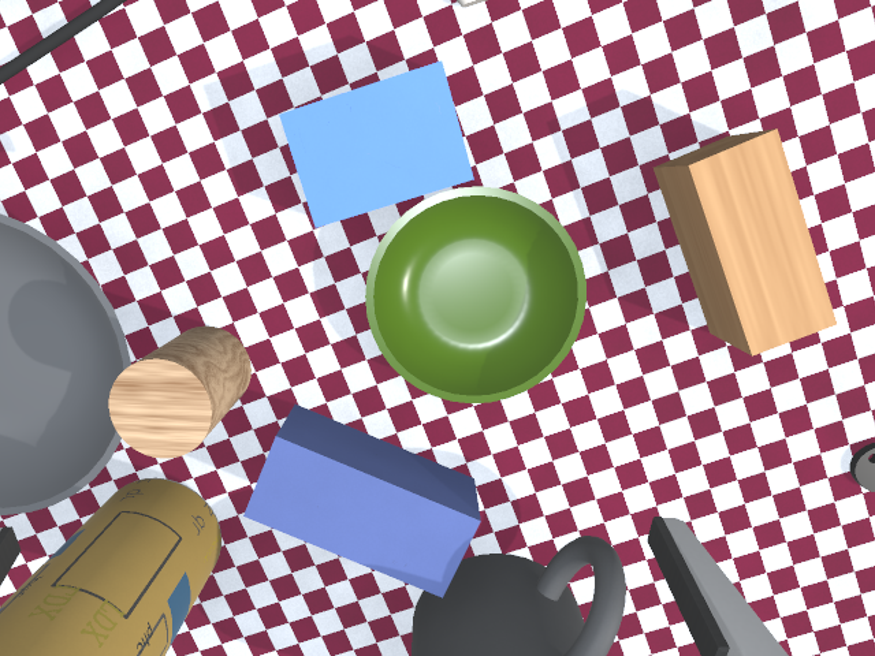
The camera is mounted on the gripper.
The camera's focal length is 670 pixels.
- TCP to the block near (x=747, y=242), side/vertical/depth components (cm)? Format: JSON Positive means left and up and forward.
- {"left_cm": -12.7, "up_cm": 0.2, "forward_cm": 11.9}
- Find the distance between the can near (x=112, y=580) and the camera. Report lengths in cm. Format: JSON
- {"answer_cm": 21.4}
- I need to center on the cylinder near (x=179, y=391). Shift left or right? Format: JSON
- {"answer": "left"}
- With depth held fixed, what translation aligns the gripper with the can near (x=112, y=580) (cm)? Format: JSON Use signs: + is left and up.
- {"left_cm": 7.8, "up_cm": -9.1}
